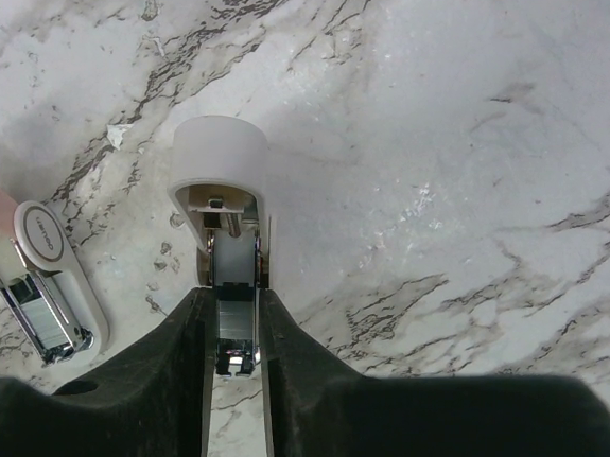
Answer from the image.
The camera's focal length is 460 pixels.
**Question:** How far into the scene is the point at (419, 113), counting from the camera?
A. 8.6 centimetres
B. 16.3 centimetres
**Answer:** B. 16.3 centimetres

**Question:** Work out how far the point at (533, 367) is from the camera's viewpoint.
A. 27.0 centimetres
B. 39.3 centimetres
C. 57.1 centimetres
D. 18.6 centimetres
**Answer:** D. 18.6 centimetres

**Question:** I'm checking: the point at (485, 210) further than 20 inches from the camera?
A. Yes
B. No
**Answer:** B. No

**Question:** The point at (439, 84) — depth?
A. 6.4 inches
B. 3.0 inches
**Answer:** A. 6.4 inches

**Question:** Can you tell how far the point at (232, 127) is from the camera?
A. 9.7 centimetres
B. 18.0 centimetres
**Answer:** A. 9.7 centimetres

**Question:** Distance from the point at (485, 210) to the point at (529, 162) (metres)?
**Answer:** 0.021 metres

